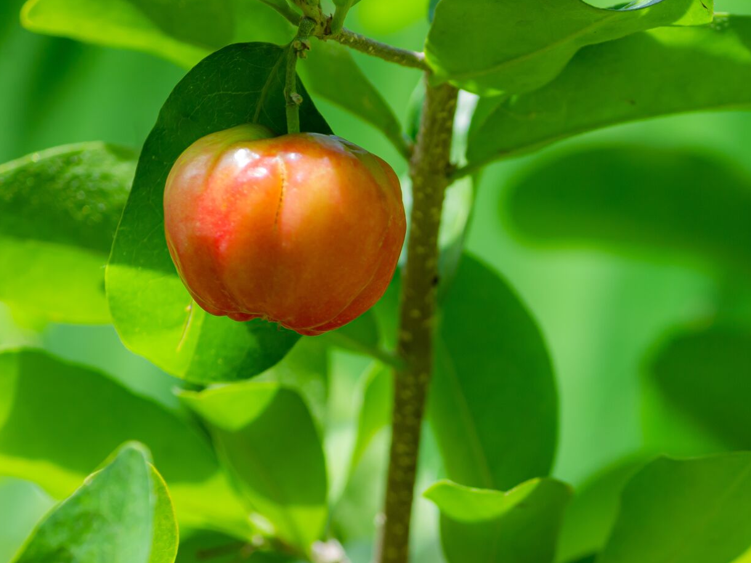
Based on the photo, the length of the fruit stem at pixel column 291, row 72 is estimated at 1 centimetre.
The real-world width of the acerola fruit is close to 2 centimetres.
